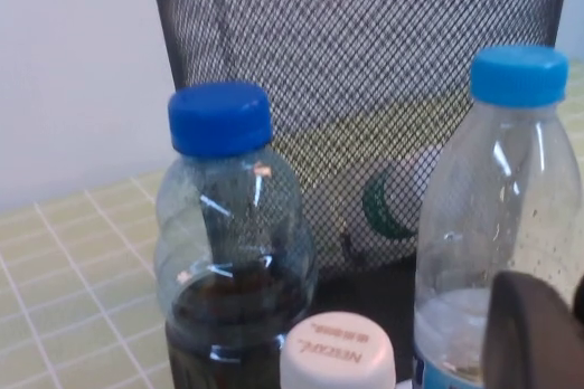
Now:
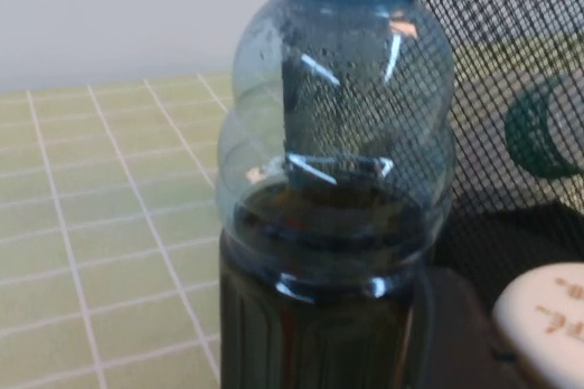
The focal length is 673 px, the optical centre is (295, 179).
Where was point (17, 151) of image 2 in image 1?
out of view
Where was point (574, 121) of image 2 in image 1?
[407, 197]
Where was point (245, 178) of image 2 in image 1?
[176, 281]
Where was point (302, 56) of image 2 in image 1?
[200, 197]
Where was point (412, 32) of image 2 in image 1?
[268, 173]
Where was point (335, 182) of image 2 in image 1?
[234, 277]
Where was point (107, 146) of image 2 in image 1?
[63, 259]
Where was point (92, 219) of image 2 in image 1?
[59, 326]
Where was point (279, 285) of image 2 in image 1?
[211, 354]
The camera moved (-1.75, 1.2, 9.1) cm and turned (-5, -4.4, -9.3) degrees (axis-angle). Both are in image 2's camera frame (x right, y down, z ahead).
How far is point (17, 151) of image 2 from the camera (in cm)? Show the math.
Same point in image 1: out of view, so can't triangulate
Depth by eye: about 48.2 cm
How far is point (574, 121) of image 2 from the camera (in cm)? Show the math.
Same point in image 1: (407, 197)
Lens distortion: small
Corrected for the turn = (407, 197) rotated by (5, 4.4, 9.3) degrees = (461, 161)
Shift in x = 461 - 574 = -113 px
Pixels from centre = 461 - 295 = 166 px
Depth = (focal length * move right - pixels from centre * move ahead) / shift = (673 * (-1.75) - 166 * 9.1) / (-113) = (-1177.75 - 1510.6) / (-113) = -2688.35 / (-113) = 23.8 cm
